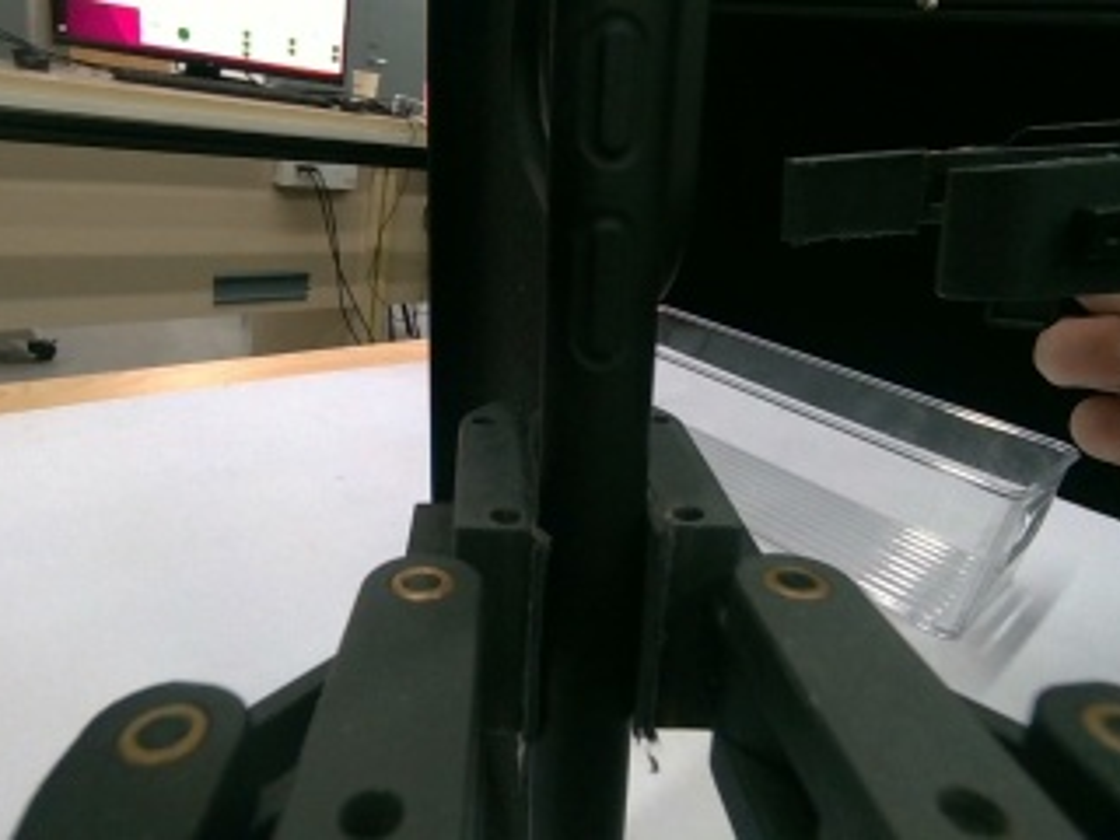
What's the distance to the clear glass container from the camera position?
approx. 33.2 centimeters
